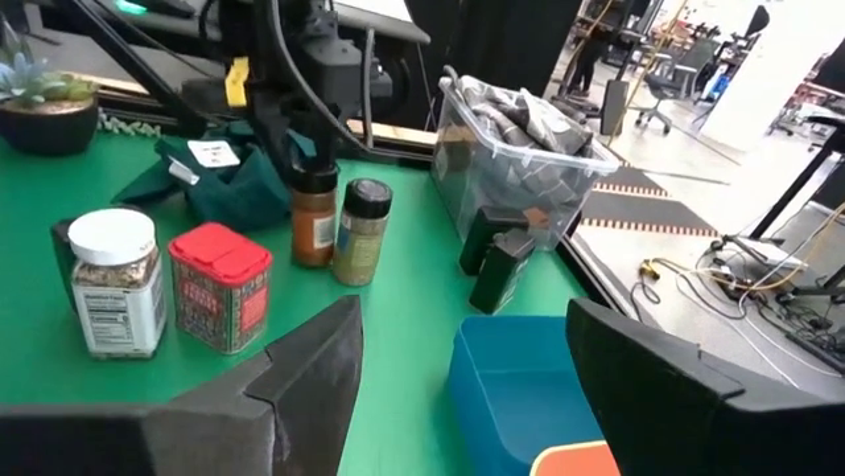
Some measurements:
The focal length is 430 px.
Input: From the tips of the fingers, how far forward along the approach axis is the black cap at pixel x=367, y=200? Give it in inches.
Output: 11.2 inches
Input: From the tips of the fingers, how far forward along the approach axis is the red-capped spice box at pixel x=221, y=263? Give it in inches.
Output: 7.4 inches
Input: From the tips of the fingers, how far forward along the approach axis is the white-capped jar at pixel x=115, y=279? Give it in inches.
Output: 5.9 inches
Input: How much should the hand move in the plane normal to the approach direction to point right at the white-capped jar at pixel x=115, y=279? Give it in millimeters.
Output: Left by 213 millimeters, down by 64 millimeters
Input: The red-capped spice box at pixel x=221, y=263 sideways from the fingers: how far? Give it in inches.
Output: Left by 6.4 inches
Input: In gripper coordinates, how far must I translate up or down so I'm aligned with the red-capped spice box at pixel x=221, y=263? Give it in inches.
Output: Down by 2.7 inches
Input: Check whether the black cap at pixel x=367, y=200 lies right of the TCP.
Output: No
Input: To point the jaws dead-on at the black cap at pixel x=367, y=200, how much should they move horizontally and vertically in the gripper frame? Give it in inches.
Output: Left by 2.7 inches, down by 1.9 inches
